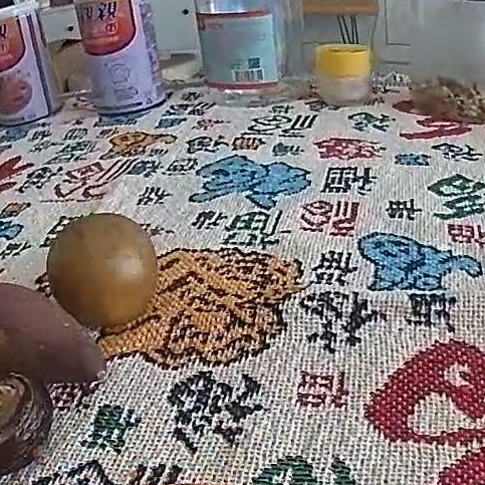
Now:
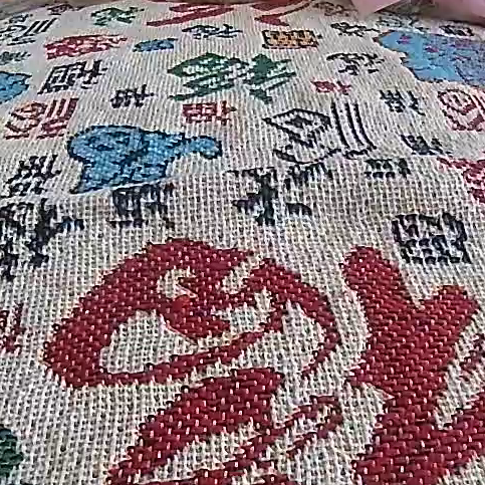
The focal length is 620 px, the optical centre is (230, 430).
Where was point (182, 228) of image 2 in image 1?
[460, 333]
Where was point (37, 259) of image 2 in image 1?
[352, 339]
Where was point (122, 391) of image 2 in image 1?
[425, 447]
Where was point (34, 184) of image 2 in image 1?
[337, 275]
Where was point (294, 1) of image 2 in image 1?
out of view
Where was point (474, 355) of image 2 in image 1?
out of view
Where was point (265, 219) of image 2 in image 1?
out of view
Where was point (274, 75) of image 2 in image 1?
out of view
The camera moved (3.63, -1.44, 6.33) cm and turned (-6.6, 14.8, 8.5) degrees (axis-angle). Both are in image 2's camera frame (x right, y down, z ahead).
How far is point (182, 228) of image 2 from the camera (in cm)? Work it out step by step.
Match in image 1: (460, 333)
Lens distortion: too large to triangulate
Depth by eye: about 18.1 cm
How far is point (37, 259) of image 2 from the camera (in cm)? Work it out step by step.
Match in image 1: (352, 339)
Lens distortion: too large to triangulate
Depth by eye: about 17.6 cm
